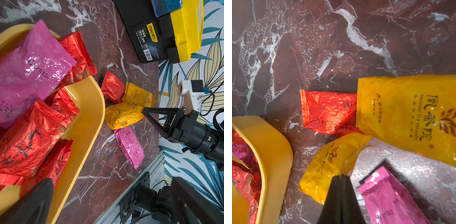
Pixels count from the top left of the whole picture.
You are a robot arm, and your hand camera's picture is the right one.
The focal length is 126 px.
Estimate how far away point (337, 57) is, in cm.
17.1
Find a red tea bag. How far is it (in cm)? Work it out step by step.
Pixel: (328, 112)
Endpoints: (329, 135), (332, 92)
Apparent size = sqrt((332 - 329)^2 + (135 - 92)^2) = 43 px
Real size: about 5.3 cm
Depth = focal length * real size / apparent size = 126 * 5.3 / 43 = 15.5 cm
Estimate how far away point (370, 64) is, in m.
0.152
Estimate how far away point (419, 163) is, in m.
0.139
